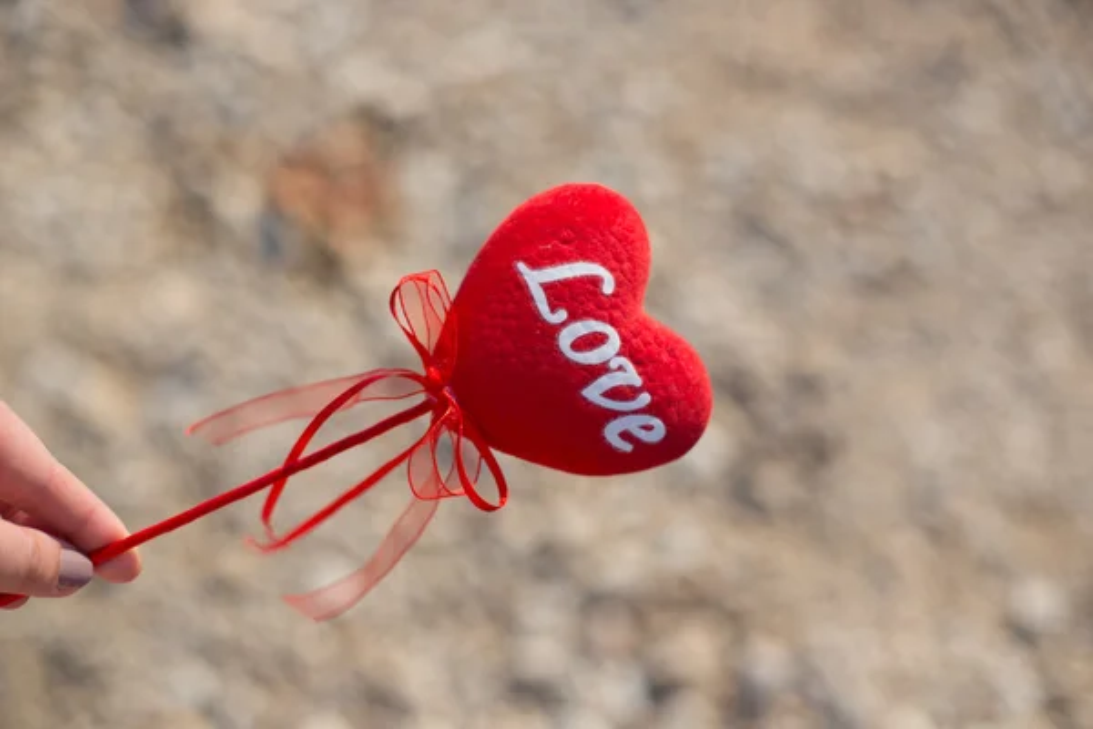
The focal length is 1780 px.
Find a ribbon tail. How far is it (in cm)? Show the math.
Pixel: (294, 405)
Endpoints: (186, 432), (414, 374)
Apparent size = √((414 - 186)² + (432 - 374)²) = 235 px
Real size ≈ 6.6 cm
Distance = focal length · real size / apparent size = 1780 · 6.6 / 235 = 50.0 cm
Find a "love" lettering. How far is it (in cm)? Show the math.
Pixel: (596, 354)
Endpoints: (551, 266), (643, 441)
Apparent size = √((643 - 551)² + (441 - 266)²) = 198 px
Real size ≈ 4.4 cm
Distance = focal length · real size / apparent size = 1780 · 4.4 / 198 = 39.6 cm
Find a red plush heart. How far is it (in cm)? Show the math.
Pixel: (576, 341)
Endpoints: (521, 206), (627, 472)
Apparent size = √((627 - 521)² + (472 - 206)²) = 286 px
Real size ≈ 6.4 cm
Distance = focal length · real size / apparent size = 1780 · 6.4 / 286 = 39.8 cm
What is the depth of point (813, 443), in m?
0.678
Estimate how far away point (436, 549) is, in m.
0.628
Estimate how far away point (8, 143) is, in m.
0.673
